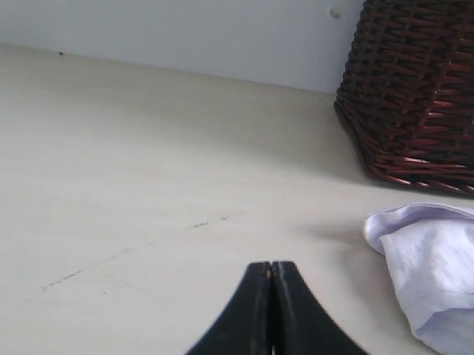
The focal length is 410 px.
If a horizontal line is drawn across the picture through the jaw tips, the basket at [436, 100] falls above it.
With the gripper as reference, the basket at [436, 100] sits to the right.
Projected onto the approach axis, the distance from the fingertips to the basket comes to 0.325 meters.
